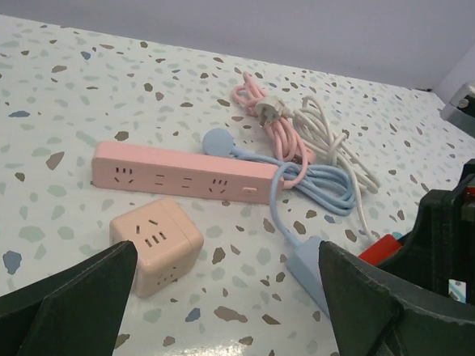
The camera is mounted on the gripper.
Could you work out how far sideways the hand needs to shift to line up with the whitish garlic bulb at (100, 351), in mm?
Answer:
Not in frame
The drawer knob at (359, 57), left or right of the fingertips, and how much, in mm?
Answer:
Drawer knob not visible
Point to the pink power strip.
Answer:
(186, 171)
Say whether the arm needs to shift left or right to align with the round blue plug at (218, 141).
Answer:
Left
